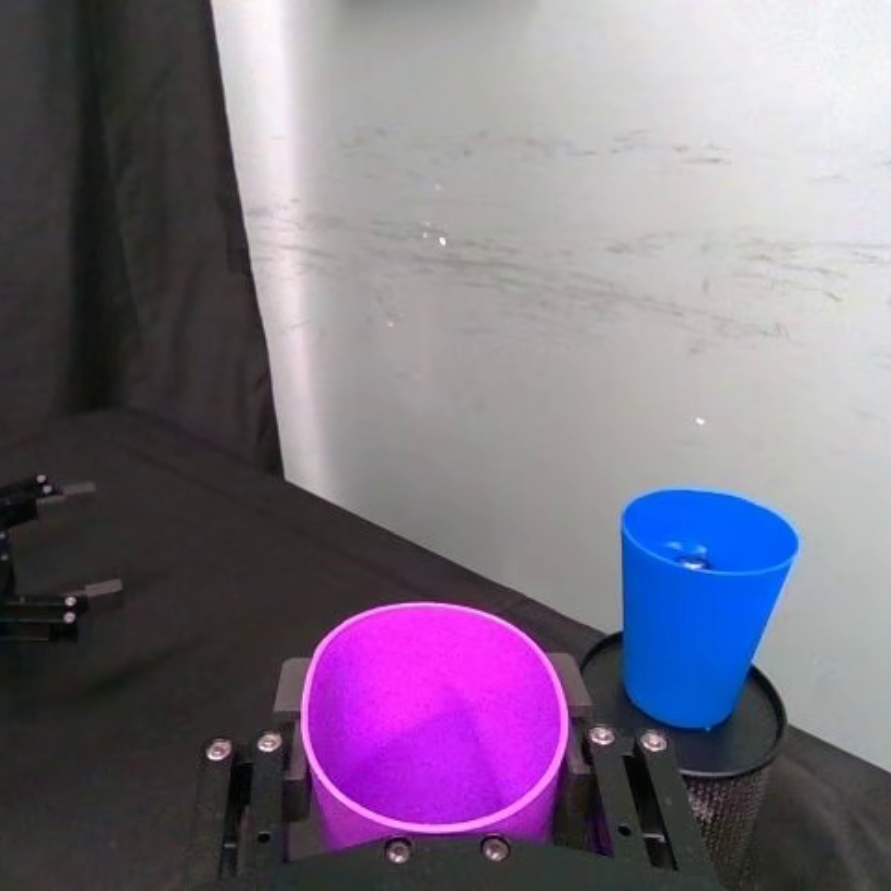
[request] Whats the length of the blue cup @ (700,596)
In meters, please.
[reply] around 0.097 m
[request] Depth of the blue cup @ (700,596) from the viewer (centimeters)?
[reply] Around 25.8 cm.
